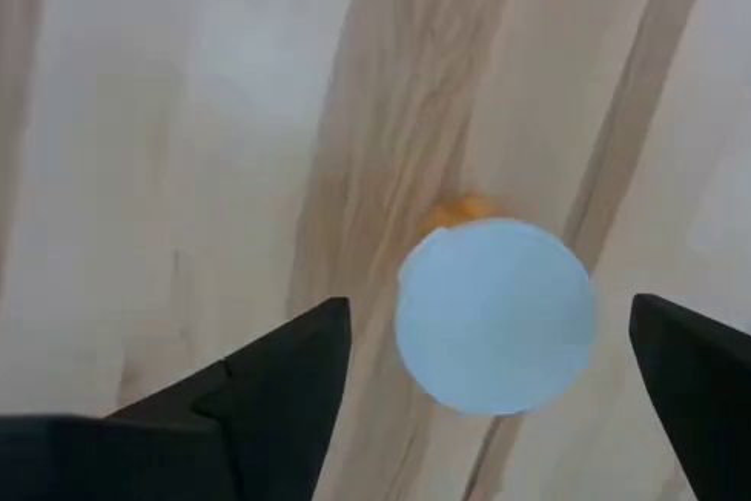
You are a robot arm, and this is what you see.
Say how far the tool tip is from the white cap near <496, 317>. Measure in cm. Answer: 0.5
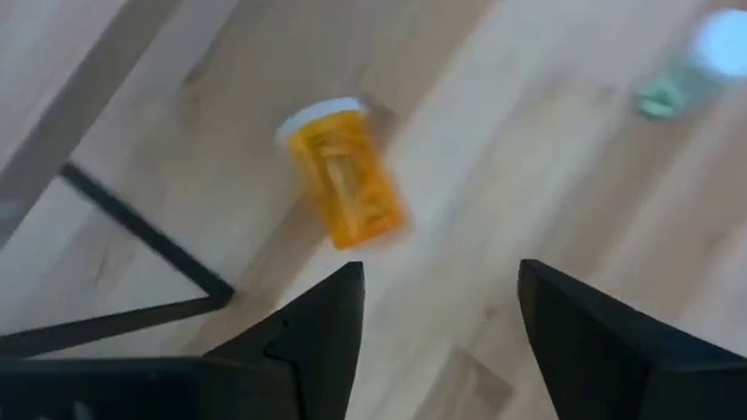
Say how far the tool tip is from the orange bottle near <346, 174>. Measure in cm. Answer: 12.3
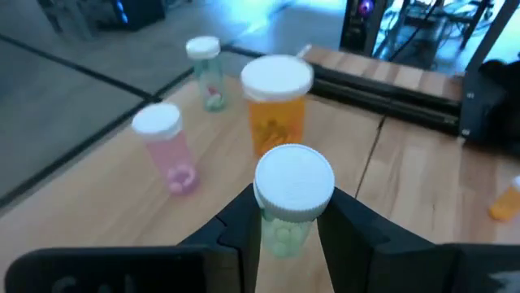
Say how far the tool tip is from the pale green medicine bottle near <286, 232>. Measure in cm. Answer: 1.7
